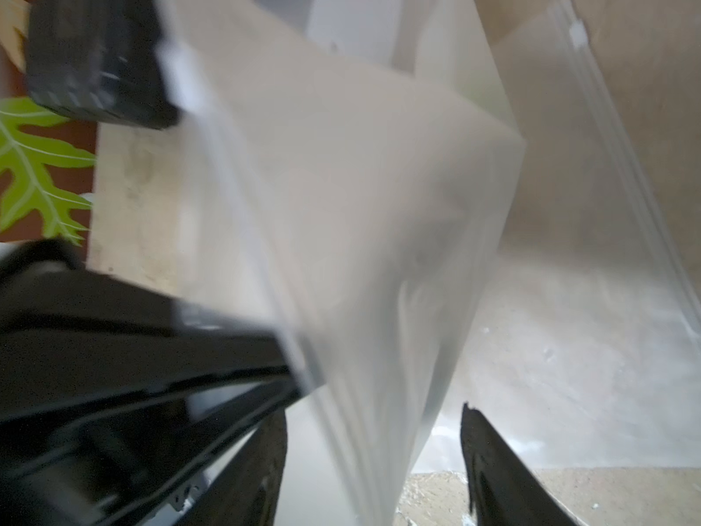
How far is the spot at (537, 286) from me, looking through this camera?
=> 17.9 centimeters
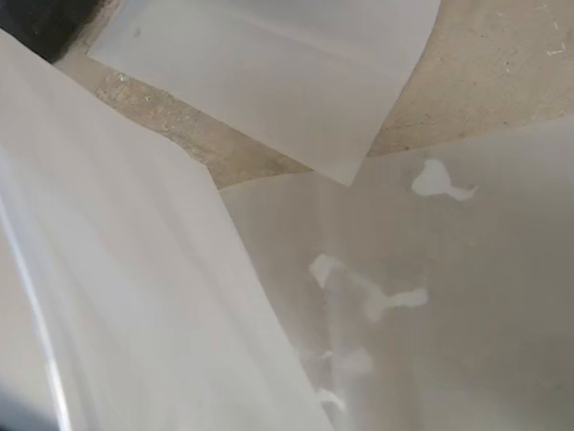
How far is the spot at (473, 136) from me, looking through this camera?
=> 29.3 centimeters
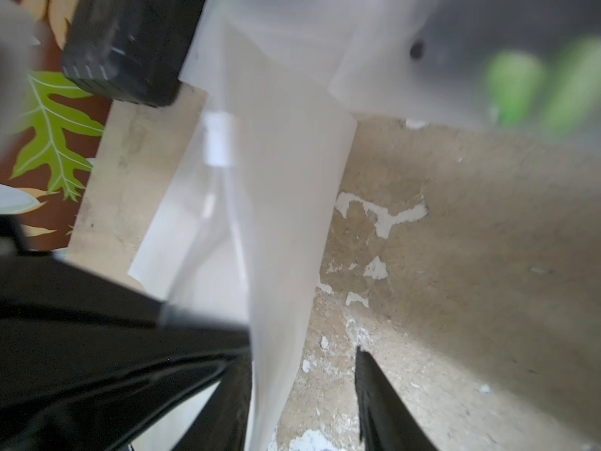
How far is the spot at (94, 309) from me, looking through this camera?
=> 7.9 centimeters
